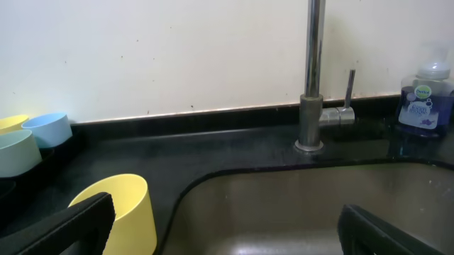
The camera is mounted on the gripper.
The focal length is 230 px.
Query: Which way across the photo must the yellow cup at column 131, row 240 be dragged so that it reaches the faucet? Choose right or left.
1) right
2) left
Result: 1)
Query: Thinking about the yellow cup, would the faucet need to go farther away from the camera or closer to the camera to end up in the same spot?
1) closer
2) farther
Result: 1)
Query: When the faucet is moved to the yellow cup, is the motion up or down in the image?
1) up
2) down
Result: 2)
